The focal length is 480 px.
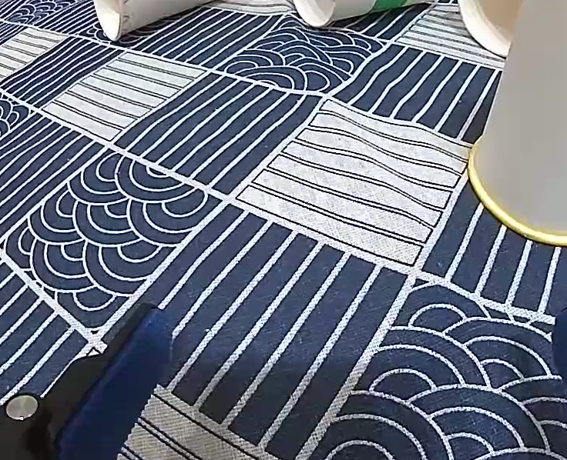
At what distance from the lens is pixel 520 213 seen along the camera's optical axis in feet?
0.496

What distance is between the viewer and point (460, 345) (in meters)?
0.130

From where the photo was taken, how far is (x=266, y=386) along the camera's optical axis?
130 millimetres

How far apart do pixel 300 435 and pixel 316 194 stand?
9.1 centimetres

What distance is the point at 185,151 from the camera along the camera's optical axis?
0.202 metres

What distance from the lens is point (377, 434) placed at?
117 millimetres

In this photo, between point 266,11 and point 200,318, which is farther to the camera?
point 266,11

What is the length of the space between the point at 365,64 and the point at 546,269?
14.6 centimetres

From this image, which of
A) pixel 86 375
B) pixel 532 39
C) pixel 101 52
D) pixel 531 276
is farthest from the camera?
pixel 101 52

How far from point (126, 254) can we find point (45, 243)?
0.131ft

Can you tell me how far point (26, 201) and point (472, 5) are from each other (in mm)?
263

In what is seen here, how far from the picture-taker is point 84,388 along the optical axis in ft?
0.270

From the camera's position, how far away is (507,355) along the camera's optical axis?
124 mm

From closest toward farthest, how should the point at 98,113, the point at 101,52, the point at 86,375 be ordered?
the point at 86,375, the point at 98,113, the point at 101,52

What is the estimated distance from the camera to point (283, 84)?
0.232 meters

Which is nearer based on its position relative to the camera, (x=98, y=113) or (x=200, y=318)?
(x=200, y=318)

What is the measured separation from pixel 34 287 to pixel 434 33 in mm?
251

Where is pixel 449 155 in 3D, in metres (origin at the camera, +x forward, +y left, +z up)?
(0.184, -0.067, 0.030)

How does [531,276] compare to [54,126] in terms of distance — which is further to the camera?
[54,126]

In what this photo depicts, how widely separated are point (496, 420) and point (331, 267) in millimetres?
71

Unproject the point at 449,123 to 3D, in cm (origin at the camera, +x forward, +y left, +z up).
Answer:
(19.9, -7.4, 4.7)

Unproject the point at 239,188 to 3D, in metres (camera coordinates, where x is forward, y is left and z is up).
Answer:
(0.185, 0.017, 0.016)

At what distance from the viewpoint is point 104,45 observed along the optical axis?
0.291 metres
